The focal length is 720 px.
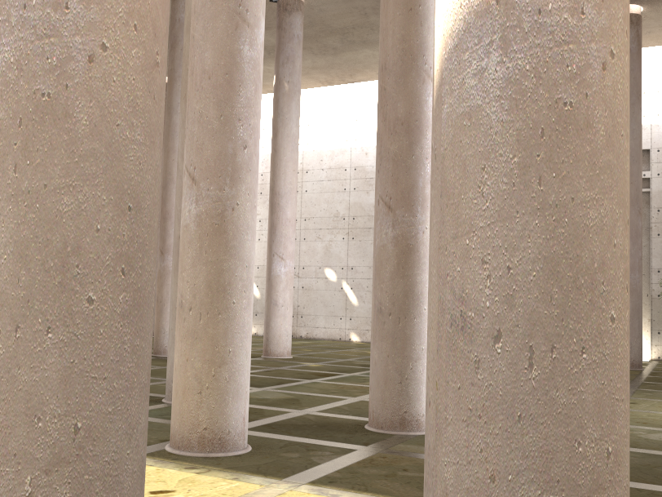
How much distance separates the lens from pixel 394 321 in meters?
8.89

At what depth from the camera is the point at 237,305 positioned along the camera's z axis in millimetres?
7338

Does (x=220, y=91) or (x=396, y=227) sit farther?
(x=396, y=227)

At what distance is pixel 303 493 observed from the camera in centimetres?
587

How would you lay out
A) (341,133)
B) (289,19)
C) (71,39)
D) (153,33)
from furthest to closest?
(341,133) > (289,19) > (153,33) > (71,39)

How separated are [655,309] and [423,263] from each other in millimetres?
19116

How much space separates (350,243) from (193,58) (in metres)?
23.2

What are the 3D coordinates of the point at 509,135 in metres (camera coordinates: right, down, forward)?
(0.67, -0.42, 2.71)

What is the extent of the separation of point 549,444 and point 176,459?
504cm

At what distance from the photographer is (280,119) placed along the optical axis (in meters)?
20.5

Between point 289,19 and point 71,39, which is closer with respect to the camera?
point 71,39

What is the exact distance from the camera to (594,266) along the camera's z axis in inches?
105

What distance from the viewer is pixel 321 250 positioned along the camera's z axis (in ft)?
102

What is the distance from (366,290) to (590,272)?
90.0 feet

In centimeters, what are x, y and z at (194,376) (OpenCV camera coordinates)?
(-136, 128, 719)

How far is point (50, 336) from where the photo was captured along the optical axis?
271 cm

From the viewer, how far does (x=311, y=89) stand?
106 feet

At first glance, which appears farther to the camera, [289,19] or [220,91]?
[289,19]

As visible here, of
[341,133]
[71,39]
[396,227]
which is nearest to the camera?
[71,39]

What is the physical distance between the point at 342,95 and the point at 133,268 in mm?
29395

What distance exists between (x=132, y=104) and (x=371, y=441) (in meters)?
6.12

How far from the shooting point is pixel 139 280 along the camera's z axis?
298 centimetres

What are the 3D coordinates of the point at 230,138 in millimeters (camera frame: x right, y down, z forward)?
(-1032, -1128, 7382)
